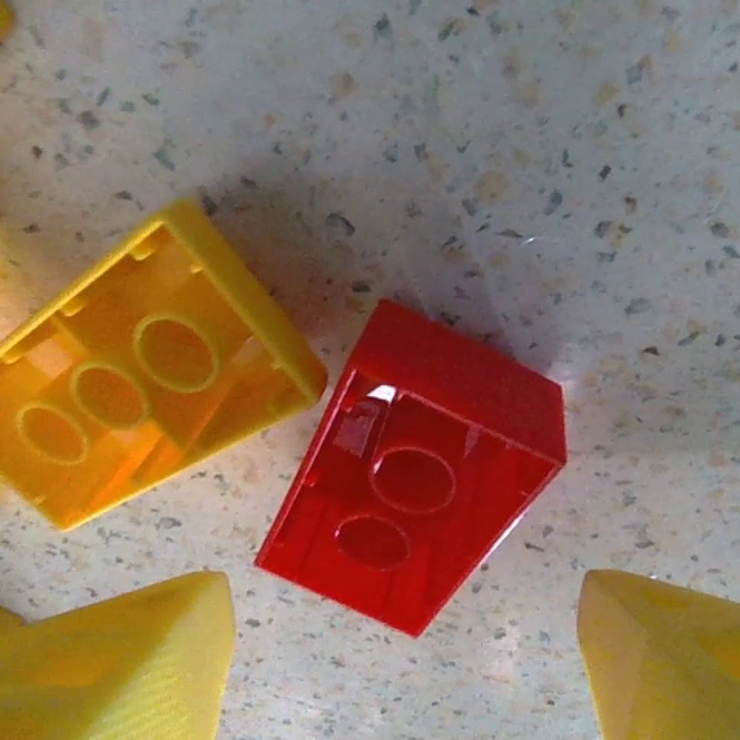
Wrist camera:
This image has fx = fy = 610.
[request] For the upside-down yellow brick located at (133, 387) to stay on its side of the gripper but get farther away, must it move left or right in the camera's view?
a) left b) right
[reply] a) left
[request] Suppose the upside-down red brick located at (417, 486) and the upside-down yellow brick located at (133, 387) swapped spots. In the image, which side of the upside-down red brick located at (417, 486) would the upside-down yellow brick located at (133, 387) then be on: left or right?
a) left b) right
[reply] b) right
